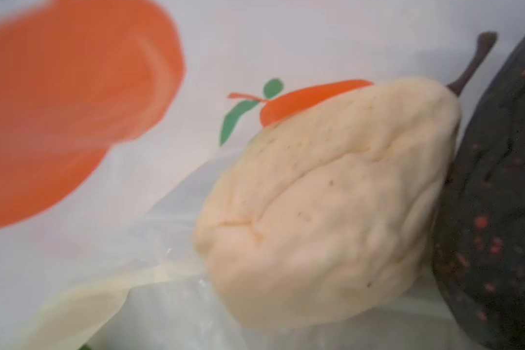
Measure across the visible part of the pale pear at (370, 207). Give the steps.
Real size ≈ 5.7 cm
Edge pixels: (326, 100), (405, 290)
Size in pixels = sqrt((405 - 326)^2 + (290 - 100)^2) = 206 px
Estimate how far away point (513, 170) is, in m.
0.072
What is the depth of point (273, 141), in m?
0.092
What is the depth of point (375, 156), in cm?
8.5
